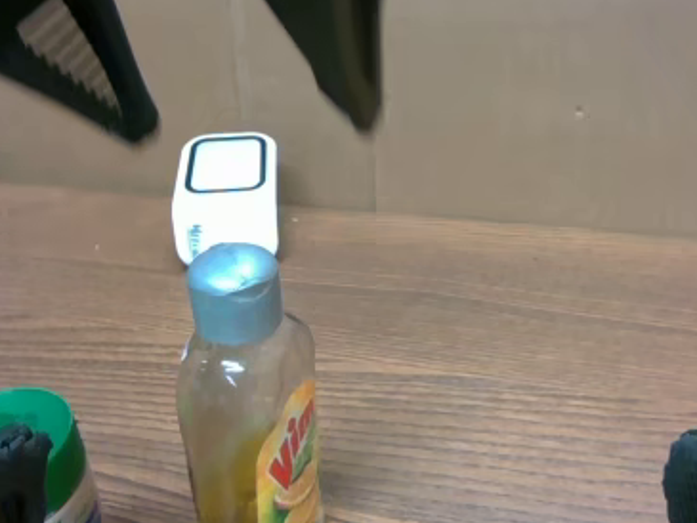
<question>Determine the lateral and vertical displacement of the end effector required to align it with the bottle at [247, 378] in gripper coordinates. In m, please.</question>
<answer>left: 0.043, down: 0.062</answer>
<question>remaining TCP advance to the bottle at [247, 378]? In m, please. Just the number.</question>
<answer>0.099</answer>
